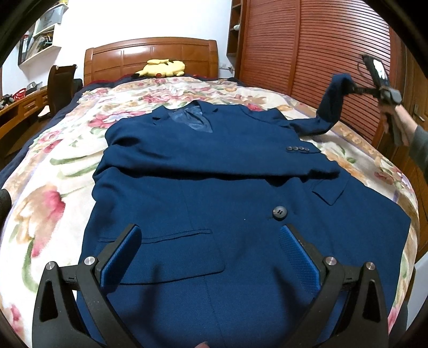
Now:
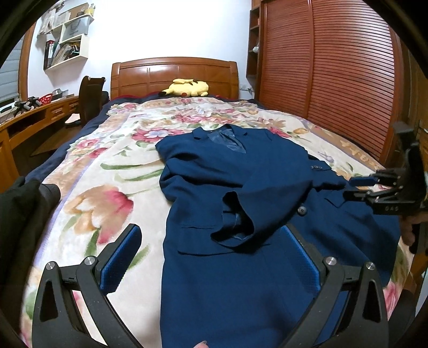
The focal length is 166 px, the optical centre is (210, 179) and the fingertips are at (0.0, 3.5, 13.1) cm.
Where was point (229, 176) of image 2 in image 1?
[174, 163]
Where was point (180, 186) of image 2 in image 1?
[107, 181]
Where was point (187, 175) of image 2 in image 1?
[123, 165]
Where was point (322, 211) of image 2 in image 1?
[309, 210]
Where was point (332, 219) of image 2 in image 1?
[322, 219]
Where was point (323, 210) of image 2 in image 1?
[311, 207]
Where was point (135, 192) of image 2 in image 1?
[70, 191]
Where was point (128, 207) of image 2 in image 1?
[59, 211]
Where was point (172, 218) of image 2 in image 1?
[89, 226]
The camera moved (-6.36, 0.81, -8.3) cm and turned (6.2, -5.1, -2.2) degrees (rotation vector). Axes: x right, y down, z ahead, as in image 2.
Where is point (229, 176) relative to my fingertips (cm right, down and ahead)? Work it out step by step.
In image 1: (174, 163)
Lens distortion: small
With the camera's turn undone = (174, 163) rotated by (-6.2, 5.1, 2.2) degrees = (190, 180)
Shift in x = 190 − 229 = -39 px
Pixels from centre = 190 − 210 = -20 px
Depth = (focal length × move right − pixels from centre × move ahead) / shift = (166 × (-6.36) − (-20) × (-8.3)) / (-39) = (-1055.76 − 166) / (-39) = -1221.76 / (-39) = 31.3 cm
Right of the camera = (x − centre x) × depth / focal length = (229 − 210) × 31.3 / 166 = 3.6 cm
Down from the camera = (y − centre y) × depth / focal length = (176 − 179) × 31.3 / 166 = -0.6 cm
Offset = (right, down, depth) − fingertips = (3.6, -0.6, 31.3) − (0.0, 3.5, 13.1) = (3.6, -4.1, 18.2) cm
If I closed now, would that point be between the fingertips? no
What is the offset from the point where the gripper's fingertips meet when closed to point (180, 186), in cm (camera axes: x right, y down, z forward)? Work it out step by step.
In image 1: (107, 181)
Lens distortion: too large to triangulate
Depth ≈ 27.4 cm
Right of the camera = (x − centre x) × depth / focal length = (180 − 210) × 27.4 / 166 = -5.0 cm
Down from the camera = (y − centre y) × depth / focal length = (186 − 179) × 27.4 / 166 = 1.2 cm
Offset = (right, down, depth) − fingertips = (-5.0, 1.2, 27.4) − (0.0, 3.5, 13.1) = (-5.0, -2.3, 14.3) cm
If I closed now, would that point be between the fingertips? no
